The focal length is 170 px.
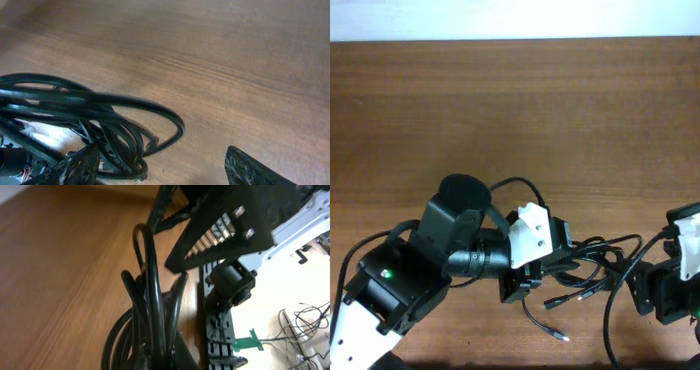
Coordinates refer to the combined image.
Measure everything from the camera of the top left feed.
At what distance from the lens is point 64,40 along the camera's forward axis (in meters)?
0.555

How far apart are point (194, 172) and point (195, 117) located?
0.370 feet

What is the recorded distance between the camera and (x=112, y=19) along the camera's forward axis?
1.756 ft

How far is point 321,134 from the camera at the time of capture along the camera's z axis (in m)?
0.309

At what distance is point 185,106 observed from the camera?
15.22 inches

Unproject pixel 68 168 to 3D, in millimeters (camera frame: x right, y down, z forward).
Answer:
(-38, 30, 66)

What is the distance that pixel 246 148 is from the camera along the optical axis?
0.330m

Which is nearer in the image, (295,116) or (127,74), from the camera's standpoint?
(295,116)

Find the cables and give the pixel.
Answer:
[98, 111]

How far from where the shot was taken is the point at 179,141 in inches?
14.36

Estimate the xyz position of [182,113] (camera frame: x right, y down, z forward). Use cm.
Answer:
(4.3, 4.9, 38.3)

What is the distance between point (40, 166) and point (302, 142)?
567mm

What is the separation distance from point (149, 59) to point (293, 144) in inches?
14.48

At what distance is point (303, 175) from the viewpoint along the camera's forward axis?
29.5 cm

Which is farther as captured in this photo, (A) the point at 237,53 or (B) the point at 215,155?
(A) the point at 237,53

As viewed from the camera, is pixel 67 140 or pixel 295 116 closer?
pixel 295 116

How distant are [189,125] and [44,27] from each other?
2.051 ft

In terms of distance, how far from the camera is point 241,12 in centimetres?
43.4
